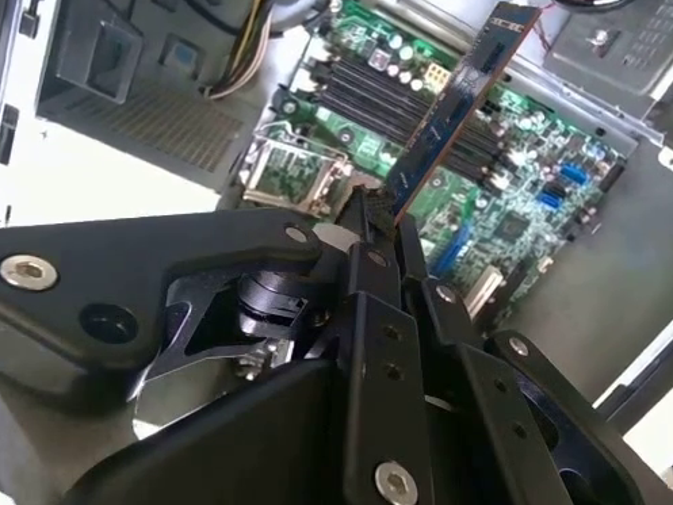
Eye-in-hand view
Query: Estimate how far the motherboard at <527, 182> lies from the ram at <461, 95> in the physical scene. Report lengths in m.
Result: Roughly 0.26 m
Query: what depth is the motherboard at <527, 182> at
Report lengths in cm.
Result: Roughly 39 cm
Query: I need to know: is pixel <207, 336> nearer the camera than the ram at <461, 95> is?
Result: Yes
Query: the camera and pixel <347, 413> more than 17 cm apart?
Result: No
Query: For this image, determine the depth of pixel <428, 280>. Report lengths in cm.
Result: Roughly 13 cm
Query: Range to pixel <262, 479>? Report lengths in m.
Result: Roughly 0.06 m
